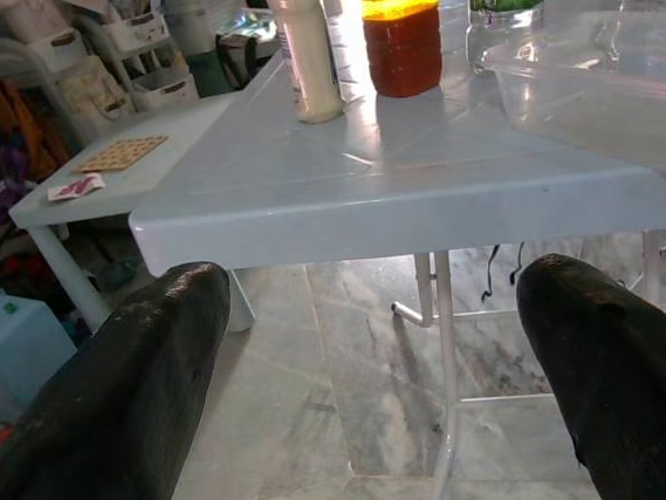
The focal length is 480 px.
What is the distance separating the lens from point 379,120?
39.5 cm

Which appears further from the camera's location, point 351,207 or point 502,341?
point 502,341

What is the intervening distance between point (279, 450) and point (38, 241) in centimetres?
81.5

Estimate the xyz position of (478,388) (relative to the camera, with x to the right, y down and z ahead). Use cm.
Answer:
(32.2, 30.7, 103.5)

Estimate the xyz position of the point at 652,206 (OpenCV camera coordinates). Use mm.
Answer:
(182, -25, 265)

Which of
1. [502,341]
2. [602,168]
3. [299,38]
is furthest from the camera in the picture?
[502,341]

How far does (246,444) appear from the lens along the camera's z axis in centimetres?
104.2

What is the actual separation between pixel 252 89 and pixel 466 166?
0.359 meters

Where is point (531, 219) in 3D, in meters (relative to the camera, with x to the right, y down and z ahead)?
(0.118, -0.018, 0.278)

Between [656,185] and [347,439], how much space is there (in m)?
0.874

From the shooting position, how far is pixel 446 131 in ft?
1.146

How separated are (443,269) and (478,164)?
1.702ft

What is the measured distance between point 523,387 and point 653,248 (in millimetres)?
435

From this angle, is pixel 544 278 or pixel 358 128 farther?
pixel 358 128

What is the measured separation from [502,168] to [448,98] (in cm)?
14.2

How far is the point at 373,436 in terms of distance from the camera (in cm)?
99.0

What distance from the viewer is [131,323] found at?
72 mm

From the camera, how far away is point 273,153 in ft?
1.252

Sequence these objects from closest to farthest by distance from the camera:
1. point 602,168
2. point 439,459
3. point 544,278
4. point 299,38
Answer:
1. point 544,278
2. point 602,168
3. point 299,38
4. point 439,459

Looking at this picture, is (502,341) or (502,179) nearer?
(502,179)

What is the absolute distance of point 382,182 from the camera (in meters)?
0.302

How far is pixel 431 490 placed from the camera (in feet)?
2.879

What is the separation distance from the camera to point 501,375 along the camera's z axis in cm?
104.6
